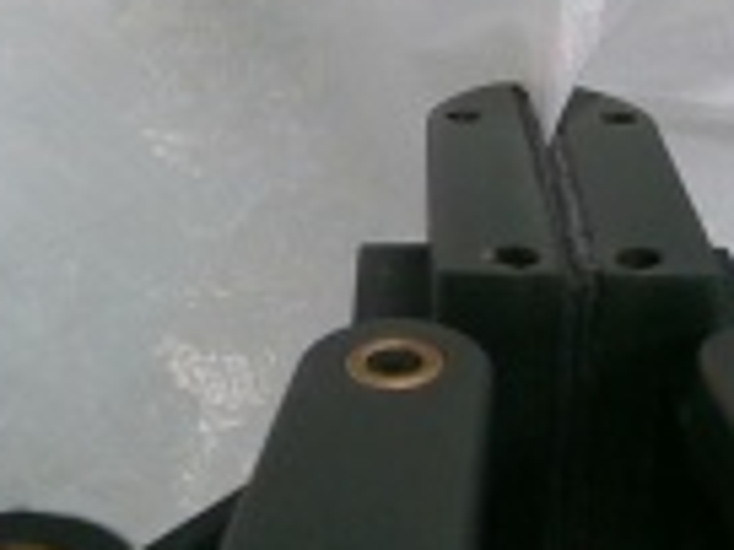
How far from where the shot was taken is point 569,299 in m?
0.083

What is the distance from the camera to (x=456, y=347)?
0.077m

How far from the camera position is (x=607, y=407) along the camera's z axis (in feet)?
0.280

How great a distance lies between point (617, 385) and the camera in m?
0.085

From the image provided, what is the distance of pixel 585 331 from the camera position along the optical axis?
8.4 centimetres

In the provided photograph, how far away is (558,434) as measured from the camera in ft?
0.281

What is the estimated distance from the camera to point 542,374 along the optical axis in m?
0.085

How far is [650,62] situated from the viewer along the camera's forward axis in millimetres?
138

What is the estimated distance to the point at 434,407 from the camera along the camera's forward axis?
0.232 feet
